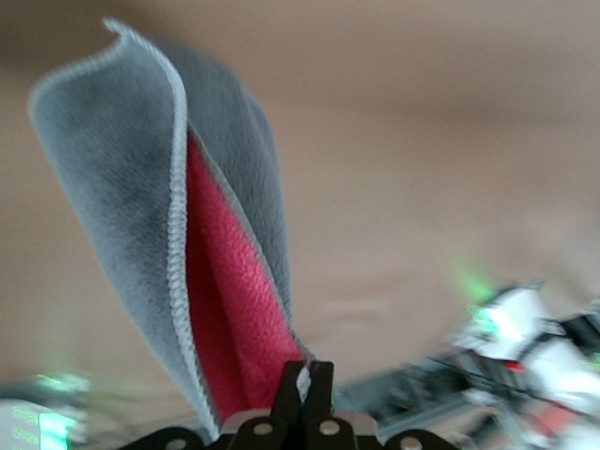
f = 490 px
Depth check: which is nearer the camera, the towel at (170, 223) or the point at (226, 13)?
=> The towel at (170, 223), it seems.
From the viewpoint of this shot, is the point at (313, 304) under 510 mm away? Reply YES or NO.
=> NO
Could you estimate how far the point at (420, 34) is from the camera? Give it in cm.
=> Around 49.1 cm.
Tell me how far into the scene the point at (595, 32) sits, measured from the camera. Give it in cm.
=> Close to 60.1 cm.
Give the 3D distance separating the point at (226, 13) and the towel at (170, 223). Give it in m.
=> Straight line: 0.259 m.
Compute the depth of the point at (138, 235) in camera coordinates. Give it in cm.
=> Looks like 22.5 cm.
